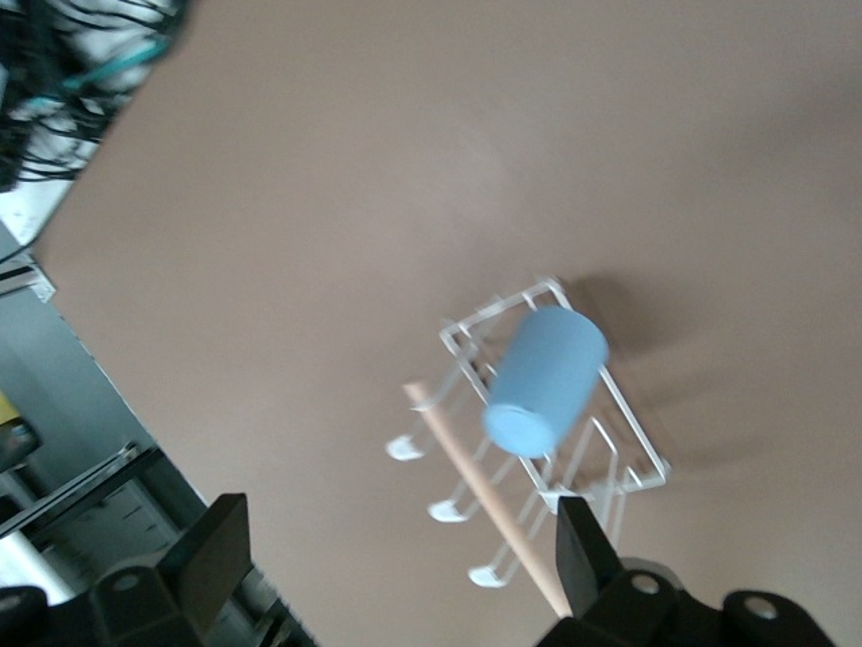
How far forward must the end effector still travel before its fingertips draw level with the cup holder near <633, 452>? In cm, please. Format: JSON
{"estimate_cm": 34.7}
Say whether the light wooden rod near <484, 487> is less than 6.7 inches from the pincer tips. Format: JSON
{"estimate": false}
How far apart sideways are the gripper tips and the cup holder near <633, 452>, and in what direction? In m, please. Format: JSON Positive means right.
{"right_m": 0.207}
